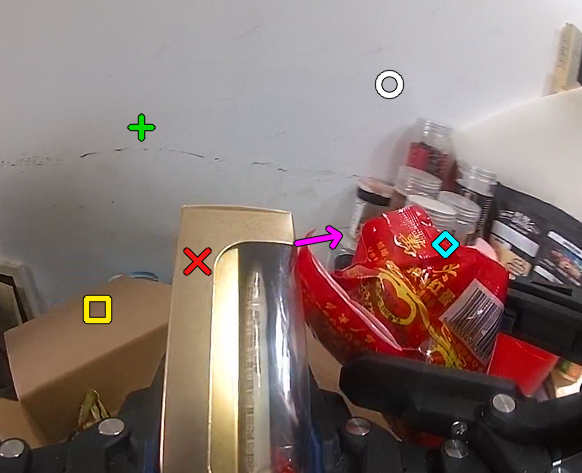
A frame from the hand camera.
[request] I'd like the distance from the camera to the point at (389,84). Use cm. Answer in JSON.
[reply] {"value_cm": 46}
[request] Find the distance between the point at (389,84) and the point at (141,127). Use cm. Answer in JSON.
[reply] {"value_cm": 39}
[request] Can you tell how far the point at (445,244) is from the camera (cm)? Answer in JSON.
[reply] {"value_cm": 14}
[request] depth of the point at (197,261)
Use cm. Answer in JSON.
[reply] {"value_cm": 9}
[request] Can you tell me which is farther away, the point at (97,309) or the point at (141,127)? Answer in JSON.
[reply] {"value": "point at (141,127)"}
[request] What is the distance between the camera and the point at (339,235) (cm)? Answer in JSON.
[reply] {"value_cm": 52}
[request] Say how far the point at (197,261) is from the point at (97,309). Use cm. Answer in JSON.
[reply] {"value_cm": 36}
